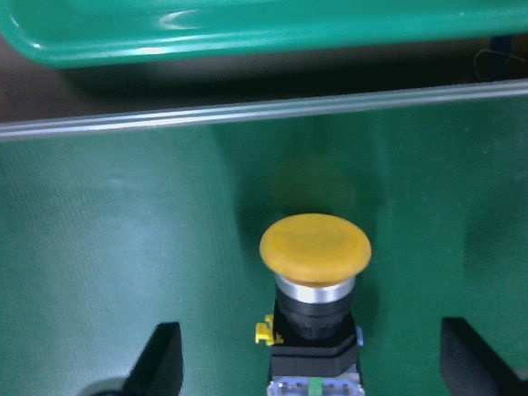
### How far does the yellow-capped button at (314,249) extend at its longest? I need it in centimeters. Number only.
4.1

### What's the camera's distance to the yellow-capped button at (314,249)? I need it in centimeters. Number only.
15.2

